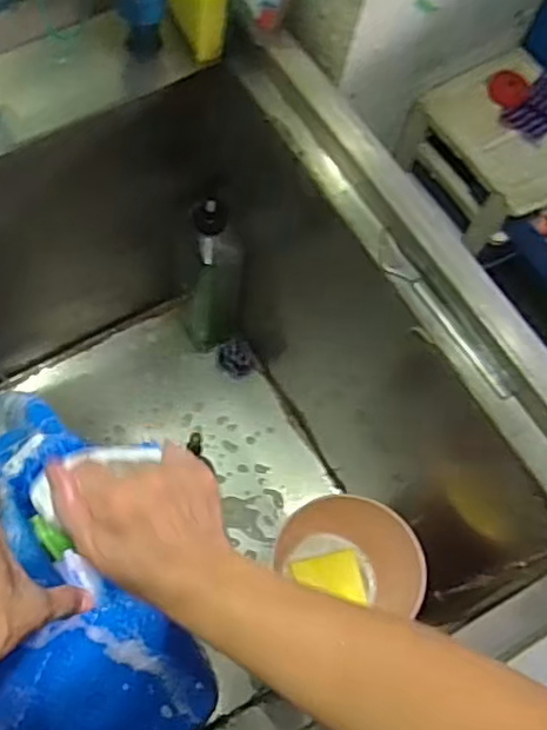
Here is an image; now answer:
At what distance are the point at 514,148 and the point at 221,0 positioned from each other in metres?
0.326

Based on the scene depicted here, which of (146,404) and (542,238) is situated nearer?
(542,238)

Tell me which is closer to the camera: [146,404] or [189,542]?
[189,542]

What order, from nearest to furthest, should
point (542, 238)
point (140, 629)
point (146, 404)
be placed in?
point (140, 629), point (542, 238), point (146, 404)

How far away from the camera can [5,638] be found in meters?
0.380

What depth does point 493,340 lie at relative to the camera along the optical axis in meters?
0.559

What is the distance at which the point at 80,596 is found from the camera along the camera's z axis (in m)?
0.449

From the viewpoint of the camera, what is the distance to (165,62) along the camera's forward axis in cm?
68.4

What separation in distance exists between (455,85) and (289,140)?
0.239 m

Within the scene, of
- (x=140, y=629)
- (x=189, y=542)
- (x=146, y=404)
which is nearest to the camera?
(x=189, y=542)

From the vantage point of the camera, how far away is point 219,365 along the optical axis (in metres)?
0.965

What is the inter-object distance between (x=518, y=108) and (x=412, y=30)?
0.171 meters

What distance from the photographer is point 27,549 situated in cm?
42.3

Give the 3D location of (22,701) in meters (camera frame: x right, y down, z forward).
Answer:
(-0.186, 0.249, 0.472)

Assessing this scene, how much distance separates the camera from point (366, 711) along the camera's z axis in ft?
1.103

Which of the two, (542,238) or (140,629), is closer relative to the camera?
(140,629)

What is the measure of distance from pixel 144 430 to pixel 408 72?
1.694 ft

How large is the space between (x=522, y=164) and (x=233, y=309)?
36.9 centimetres

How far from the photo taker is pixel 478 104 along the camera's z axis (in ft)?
2.529

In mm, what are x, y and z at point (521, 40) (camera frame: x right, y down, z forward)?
(251, -333, 813)

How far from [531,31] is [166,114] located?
391 millimetres

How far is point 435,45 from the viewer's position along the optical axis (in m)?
0.714

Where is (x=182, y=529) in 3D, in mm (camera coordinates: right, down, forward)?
(-55, 97, 393)
